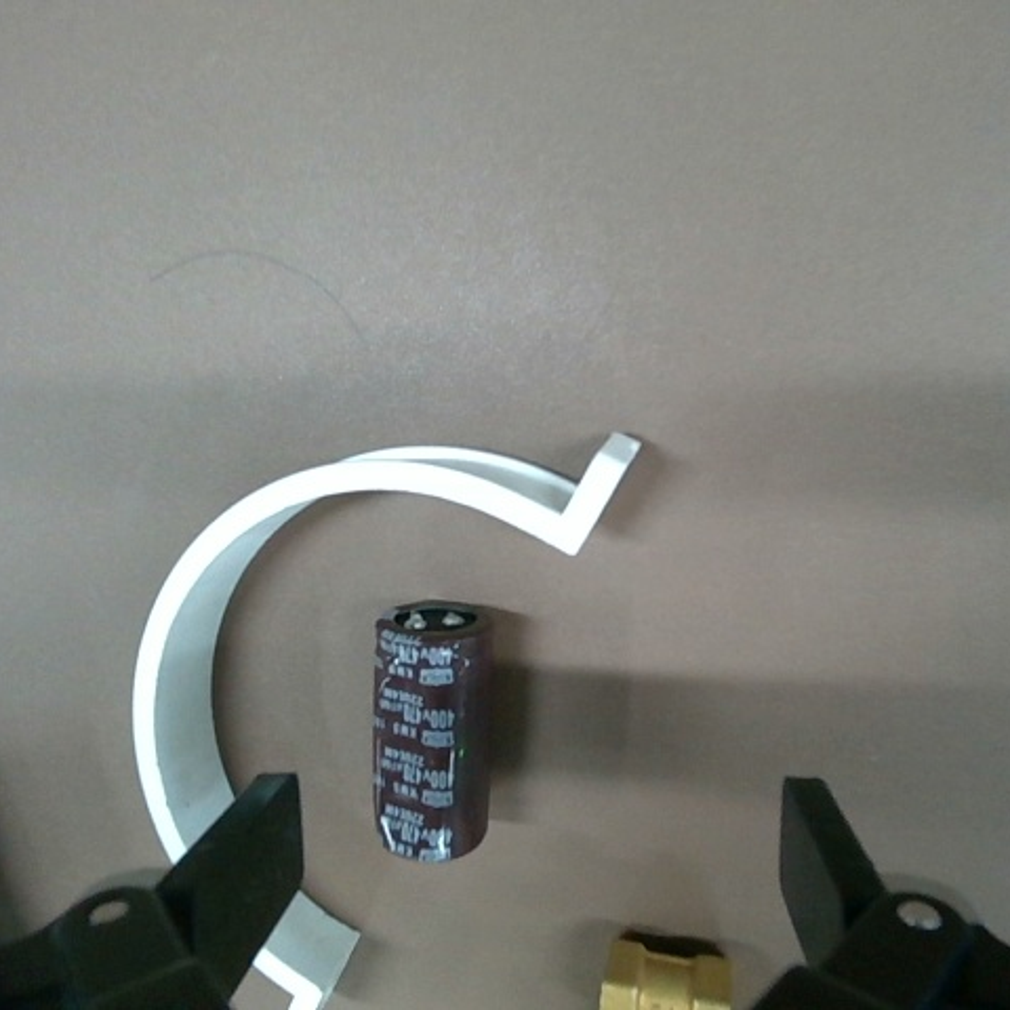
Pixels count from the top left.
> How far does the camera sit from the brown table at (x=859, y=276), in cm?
19
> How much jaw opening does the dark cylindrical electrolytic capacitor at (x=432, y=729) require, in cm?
3
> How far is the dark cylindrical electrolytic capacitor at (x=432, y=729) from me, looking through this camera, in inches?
8
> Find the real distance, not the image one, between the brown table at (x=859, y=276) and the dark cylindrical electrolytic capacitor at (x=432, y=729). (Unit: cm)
15
